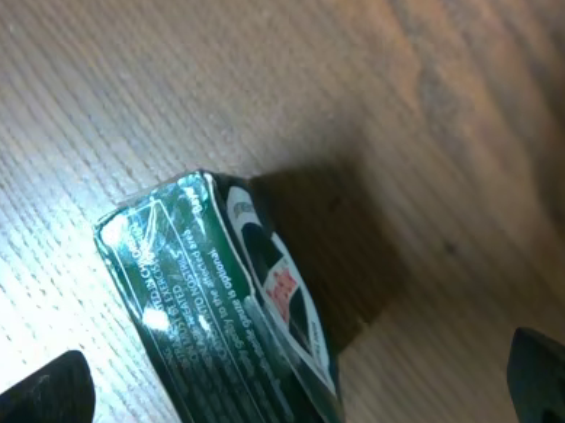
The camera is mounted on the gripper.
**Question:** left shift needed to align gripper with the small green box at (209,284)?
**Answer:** Yes.

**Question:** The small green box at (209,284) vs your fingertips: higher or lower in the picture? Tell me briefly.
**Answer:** The small green box at (209,284) is higher in the picture.

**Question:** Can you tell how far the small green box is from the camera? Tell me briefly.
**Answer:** Approximately 3.2 in.

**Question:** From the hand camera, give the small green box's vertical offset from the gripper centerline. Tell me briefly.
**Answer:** You need 1.0 in up.

